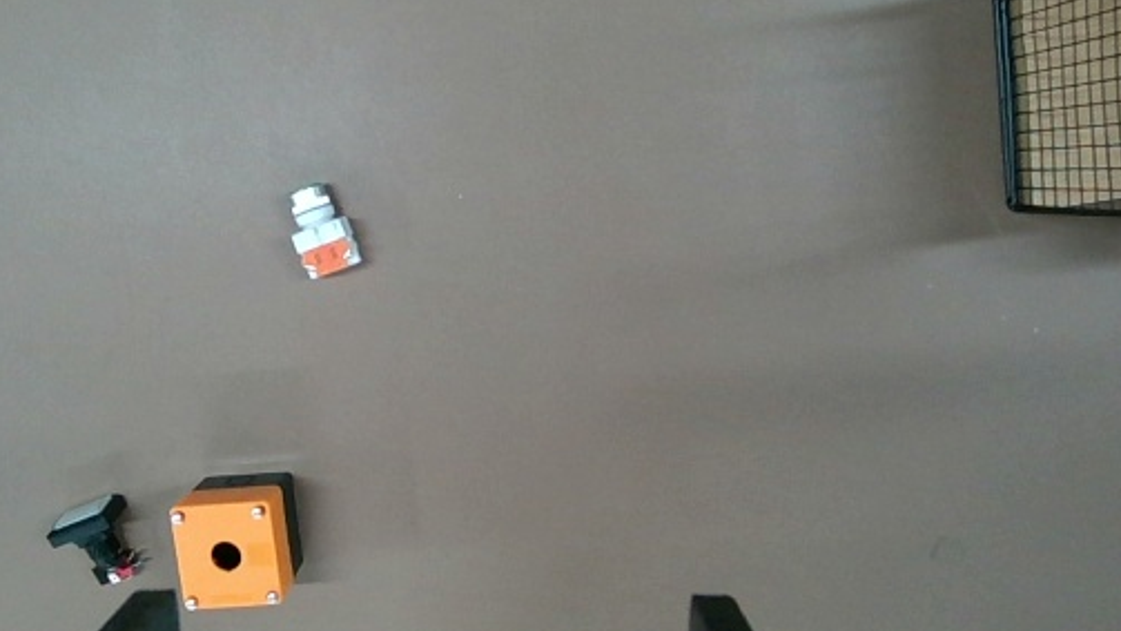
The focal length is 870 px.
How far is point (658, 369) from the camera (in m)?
0.634
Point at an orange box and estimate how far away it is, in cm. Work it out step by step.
Location: (237, 525)
Edge pixels: (177, 548), (296, 535)
Size in the image = sqrt((296 - 177)**2 + (548 - 535)**2) = 120 px
Real size ~ 8.3 cm
Distance from the camera = focal length * real size / size in the image = 870 * 8.3 / 120 = 60.2 cm
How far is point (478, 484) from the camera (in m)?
0.653
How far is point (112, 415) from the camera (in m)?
0.654
